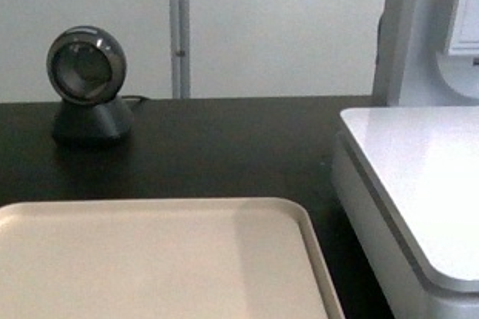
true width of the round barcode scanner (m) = 0.079
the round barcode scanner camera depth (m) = 0.699
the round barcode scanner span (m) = 0.134
